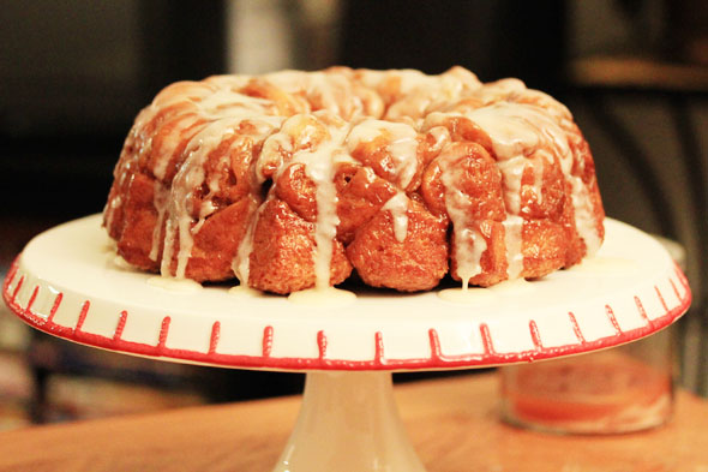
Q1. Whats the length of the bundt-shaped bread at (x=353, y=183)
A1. I'd put the bundt-shaped bread at (x=353, y=183) at 24.0 cm.

